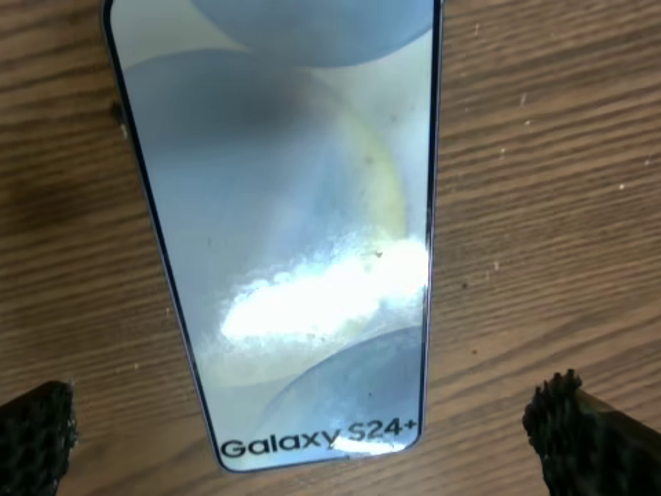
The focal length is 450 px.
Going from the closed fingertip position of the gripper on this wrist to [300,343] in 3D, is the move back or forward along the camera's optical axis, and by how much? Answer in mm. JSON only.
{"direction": "forward", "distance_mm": 43}

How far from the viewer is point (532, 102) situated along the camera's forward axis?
0.12 metres

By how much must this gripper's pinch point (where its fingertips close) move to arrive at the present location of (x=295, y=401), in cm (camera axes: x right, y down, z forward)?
(-0.2, 1.7, 5.3)

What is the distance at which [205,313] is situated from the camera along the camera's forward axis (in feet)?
0.42

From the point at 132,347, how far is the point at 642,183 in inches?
6.51

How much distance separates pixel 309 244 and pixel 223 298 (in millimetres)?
29

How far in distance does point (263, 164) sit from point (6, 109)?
0.06 metres

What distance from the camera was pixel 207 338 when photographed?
13.2 centimetres

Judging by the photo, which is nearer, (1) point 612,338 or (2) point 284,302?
(2) point 284,302

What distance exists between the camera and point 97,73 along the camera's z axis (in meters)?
0.10

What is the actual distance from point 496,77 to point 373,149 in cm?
3.8

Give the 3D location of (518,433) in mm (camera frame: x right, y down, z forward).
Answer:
(75, 75, 187)

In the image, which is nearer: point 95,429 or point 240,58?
point 240,58

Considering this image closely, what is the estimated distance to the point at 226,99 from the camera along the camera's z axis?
0.337 ft

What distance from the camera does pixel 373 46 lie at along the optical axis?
104mm

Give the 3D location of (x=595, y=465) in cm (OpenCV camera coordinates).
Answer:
(4.4, 3.6, 7.9)

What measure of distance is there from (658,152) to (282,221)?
0.11m

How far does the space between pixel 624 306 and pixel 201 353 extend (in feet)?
0.48

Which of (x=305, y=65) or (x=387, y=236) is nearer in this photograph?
(x=305, y=65)

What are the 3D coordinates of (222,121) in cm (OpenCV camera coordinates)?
(-2.6, -3.0, 10.5)

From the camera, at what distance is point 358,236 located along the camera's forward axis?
0.411 feet

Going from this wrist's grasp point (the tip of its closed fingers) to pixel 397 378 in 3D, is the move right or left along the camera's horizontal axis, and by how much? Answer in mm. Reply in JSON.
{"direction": "right", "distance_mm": 31}

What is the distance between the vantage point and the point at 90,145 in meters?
0.11

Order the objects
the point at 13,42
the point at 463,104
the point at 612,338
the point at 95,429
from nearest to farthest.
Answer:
the point at 13,42 < the point at 463,104 < the point at 95,429 < the point at 612,338

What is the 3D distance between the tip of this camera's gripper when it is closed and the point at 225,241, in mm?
47

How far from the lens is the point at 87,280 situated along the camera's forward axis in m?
0.12

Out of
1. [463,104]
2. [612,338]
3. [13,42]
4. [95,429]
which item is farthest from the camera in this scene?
[612,338]
